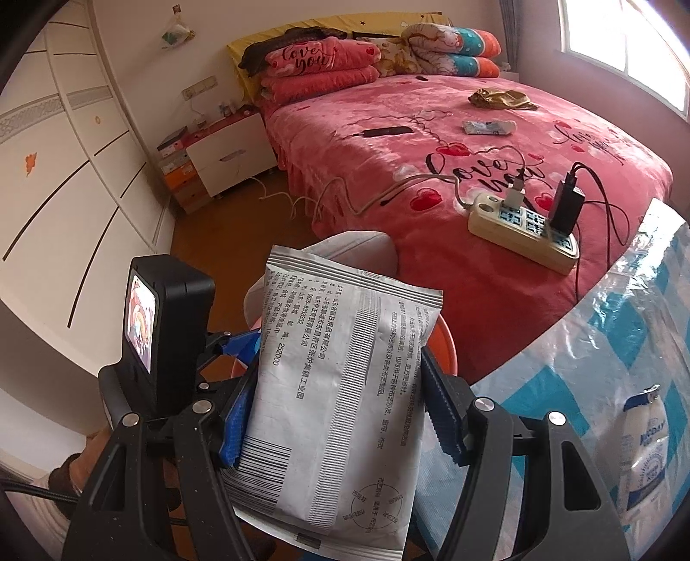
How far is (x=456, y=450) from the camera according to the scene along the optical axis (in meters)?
0.065

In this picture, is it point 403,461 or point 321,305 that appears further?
point 321,305

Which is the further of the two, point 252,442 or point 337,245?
point 337,245

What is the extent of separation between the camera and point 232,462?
0.061m

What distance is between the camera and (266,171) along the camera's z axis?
156.7cm

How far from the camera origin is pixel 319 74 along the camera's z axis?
1.092 meters

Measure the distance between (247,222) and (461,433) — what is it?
4.547ft

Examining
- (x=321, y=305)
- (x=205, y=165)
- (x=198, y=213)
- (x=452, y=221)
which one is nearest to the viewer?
(x=321, y=305)

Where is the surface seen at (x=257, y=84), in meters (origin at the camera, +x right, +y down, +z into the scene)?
(-0.580, -1.298, 1.280)

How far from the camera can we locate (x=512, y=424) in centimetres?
6.0

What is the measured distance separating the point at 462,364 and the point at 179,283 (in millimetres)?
315

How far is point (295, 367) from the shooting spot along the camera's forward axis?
0.092 metres

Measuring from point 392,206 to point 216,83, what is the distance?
1799 mm

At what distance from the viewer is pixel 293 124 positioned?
0.930 meters

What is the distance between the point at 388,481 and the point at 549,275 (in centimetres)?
31.6

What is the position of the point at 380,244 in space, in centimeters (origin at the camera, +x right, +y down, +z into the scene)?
(5.2, -6.3, 40.5)

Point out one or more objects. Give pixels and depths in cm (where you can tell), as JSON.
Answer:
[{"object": "blue checked tablecloth", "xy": [604, 327]}, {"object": "silver-grey printed pouch", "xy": [340, 388], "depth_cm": 9.3}, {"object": "white wrapper", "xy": [647, 439]}]

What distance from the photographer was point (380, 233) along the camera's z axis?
408 millimetres
